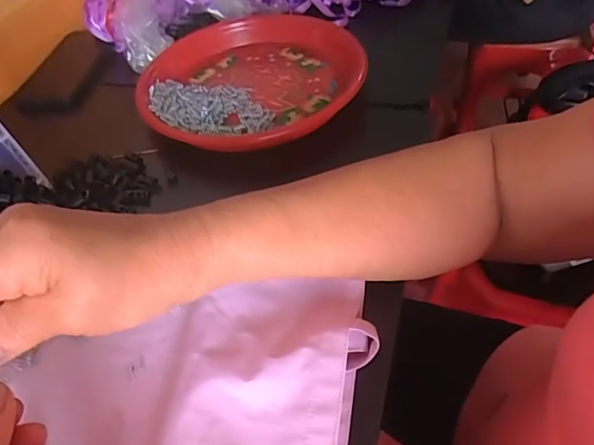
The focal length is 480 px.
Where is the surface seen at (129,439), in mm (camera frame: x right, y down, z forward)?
(-99, 128, 279)

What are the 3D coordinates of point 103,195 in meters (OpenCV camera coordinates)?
(-0.167, -0.023, 0.409)

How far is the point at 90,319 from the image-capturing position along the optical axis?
205mm

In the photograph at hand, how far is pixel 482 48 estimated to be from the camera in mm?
1095

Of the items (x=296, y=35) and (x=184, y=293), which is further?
(x=296, y=35)

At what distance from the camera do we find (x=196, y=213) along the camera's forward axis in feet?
0.82

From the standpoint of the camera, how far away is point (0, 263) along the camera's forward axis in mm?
191

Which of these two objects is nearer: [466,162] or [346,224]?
[346,224]

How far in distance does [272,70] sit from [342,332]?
0.35 metres

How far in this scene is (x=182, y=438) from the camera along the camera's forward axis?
258mm

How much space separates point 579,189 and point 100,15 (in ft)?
1.82

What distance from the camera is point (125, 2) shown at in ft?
1.80

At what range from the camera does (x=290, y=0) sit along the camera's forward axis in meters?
0.63

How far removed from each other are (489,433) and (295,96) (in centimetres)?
35.9

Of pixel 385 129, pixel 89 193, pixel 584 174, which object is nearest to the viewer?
pixel 584 174

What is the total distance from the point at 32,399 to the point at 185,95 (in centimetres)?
32.0

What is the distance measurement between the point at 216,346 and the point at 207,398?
1.32 inches

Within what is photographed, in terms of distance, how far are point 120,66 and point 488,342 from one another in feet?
1.78

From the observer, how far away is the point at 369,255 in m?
0.28

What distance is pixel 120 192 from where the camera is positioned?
0.41 metres

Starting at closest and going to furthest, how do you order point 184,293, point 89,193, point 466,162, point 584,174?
point 184,293
point 584,174
point 466,162
point 89,193

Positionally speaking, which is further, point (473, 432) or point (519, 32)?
point (519, 32)

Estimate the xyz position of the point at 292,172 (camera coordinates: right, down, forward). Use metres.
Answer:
(-0.004, -0.048, 0.453)
